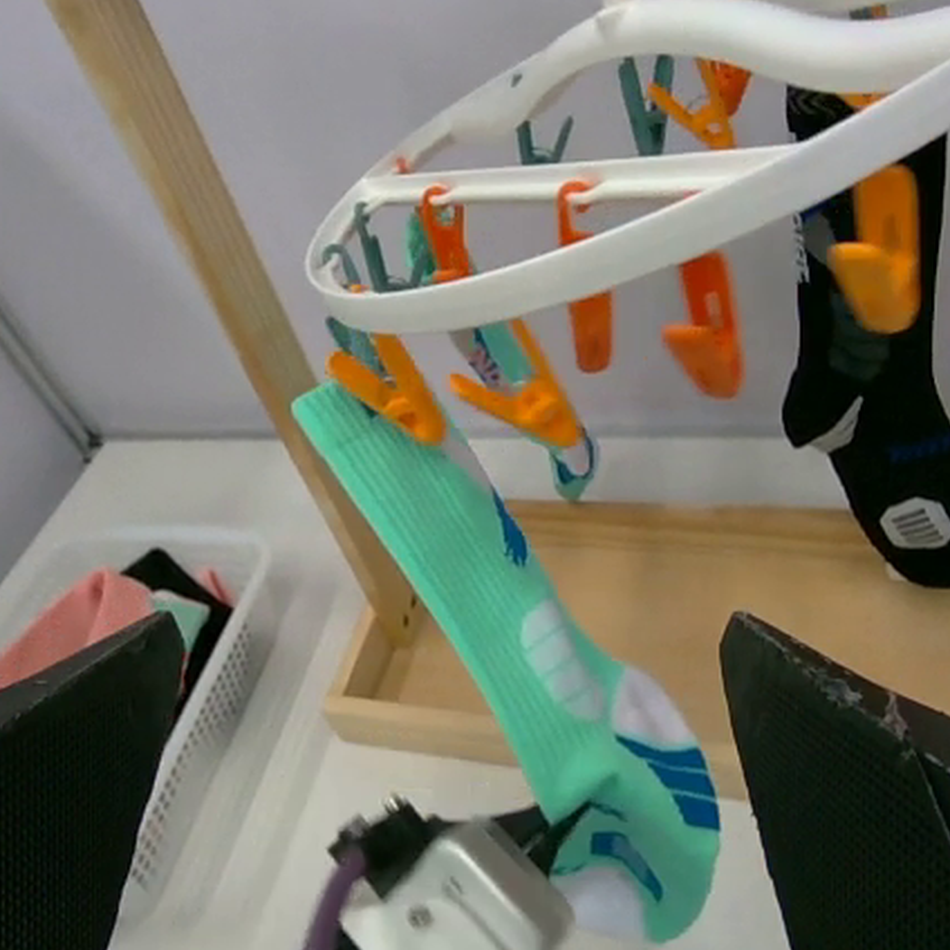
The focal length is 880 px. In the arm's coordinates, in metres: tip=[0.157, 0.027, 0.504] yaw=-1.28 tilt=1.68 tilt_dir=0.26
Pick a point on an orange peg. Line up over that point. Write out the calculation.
Orange peg: at (390, 388)
Going straight down, the gripper lands at: (567, 915)
Gap right in the image ~ -0.048 m
Gap up in the image ~ 0.195 m
Image right, in the arm's axes = (cos(yaw), sin(yaw)) = (cos(-1.28), sin(-1.28)) = (0.287, -0.958)
Image up, in the arm's axes = (-sin(yaw), cos(yaw)) = (0.958, 0.287)
Move = gap right * image right + gap up * image up = -0.048 * (0.287, -0.958) + 0.195 * (0.958, 0.287) = (0.173, 0.102) m
New position = tip + move = (0.157, 0.027) + (0.173, 0.102) = (0.330, 0.129) m
Distance to move = sqrt(0.173**2 + 0.102**2) = 0.201 m
Lined up already (within 0.02 m)? 0.201 >= 0.02, so no
